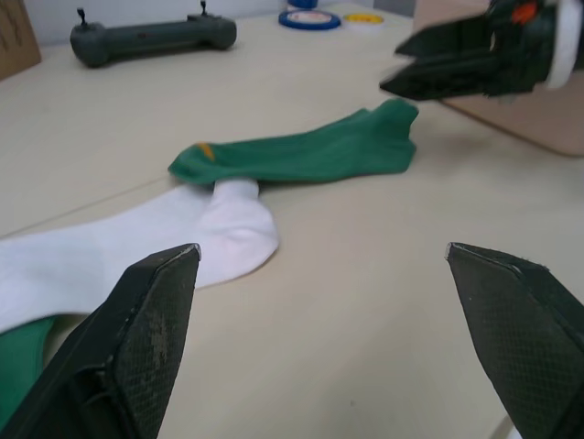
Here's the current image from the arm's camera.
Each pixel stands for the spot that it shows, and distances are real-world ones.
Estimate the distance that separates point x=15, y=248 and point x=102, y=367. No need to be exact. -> Approx. 9in.
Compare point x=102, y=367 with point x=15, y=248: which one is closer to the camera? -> Point x=102, y=367.
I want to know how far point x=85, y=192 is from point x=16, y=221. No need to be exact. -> Approx. 2in.
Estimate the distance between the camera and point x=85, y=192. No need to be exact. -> Approx. 10in.
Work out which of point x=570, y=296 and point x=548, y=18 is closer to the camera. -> Point x=570, y=296.
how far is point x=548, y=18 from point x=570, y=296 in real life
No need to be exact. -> Approx. 9in.
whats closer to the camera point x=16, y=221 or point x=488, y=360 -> Point x=488, y=360.
